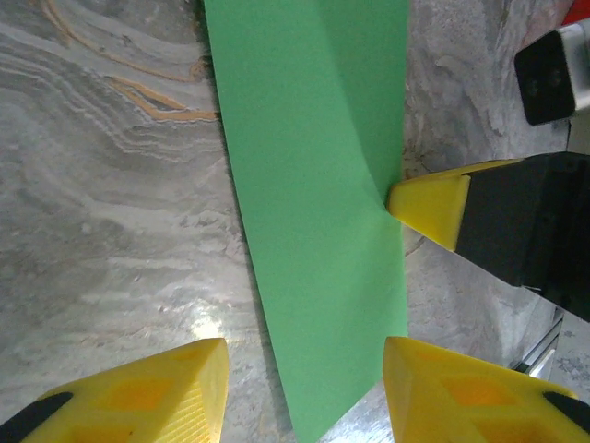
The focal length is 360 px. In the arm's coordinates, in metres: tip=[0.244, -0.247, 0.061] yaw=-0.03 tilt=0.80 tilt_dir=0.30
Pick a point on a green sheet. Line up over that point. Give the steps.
Green sheet: pixel (310, 73)
Spot straight below the gripper: (210, 301)
Error right in the picture ≈ 0.045 m
Error up in the picture ≈ 0.079 m
Picture right, in the arm's axes = (cos(yaw), sin(yaw)) = (cos(-0.03), sin(-0.03)) = (1.000, -0.030)
Picture up, in the arm's axes = (-sin(yaw), cos(yaw)) = (0.030, 1.000)
Move = error right * picture right + error up * picture up = 0.045 * (1.000, -0.030) + 0.079 * (0.030, 1.000) = (0.047, 0.078) m
Target = tip + move = (0.244, -0.247) + (0.047, 0.078) = (0.291, -0.169) m
Length of the move = sqrt(0.047^2 + 0.078^2) = 0.091 m
Lined up already (within 0.02 m)? 0.091 >= 0.02, so no
